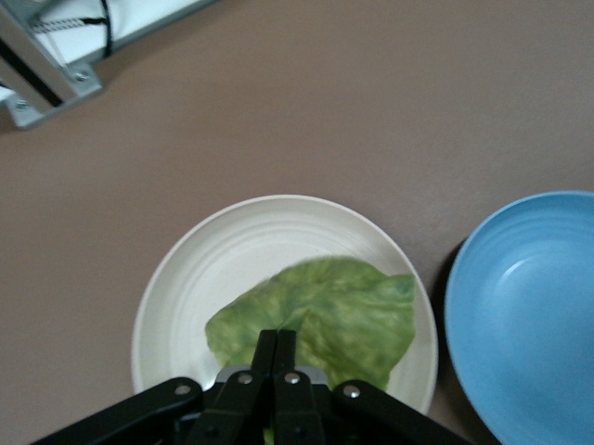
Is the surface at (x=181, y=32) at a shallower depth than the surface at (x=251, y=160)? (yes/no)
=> No.
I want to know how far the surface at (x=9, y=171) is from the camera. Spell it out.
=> Thirty-one centimetres.
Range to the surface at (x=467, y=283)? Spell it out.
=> Twenty-five centimetres.
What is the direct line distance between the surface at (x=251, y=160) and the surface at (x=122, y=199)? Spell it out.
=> Eleven centimetres.
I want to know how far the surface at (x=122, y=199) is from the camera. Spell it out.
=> Thirty centimetres.
